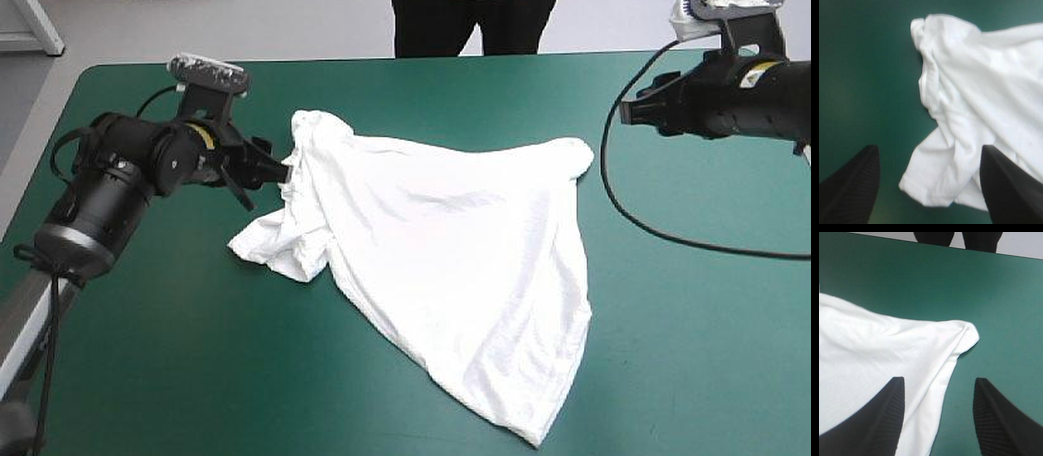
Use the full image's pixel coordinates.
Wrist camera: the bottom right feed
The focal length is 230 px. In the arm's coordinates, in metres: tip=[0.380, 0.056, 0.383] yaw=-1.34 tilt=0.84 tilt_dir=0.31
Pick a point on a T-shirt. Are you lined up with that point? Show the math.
T-shirt: pixel (858, 353)
Where the gripper would land, going straight down: (949, 435)
Offset right in the image ≈ -0.183 m
Offset up in the image ≈ 0.148 m
Image right, in the arm's axes = (cos(yaw), sin(yaw)) = (cos(-1.34), sin(-1.34)) = (0.229, -0.973)
Image up, in the arm's axes = (-sin(yaw), cos(yaw)) = (0.973, 0.229)
Move = offset right × image right + offset up × image up = -0.183 × (0.229, -0.973) + 0.148 × (0.973, 0.229) = (0.102, 0.212) m
New position = tip + move = (0.380, 0.056) + (0.102, 0.212) = (0.482, 0.268) m
Length of the move = √(0.102² + 0.212²) = 0.235 m
Lined up (within 0.02 m)? 0.235 ≥ 0.02, so no
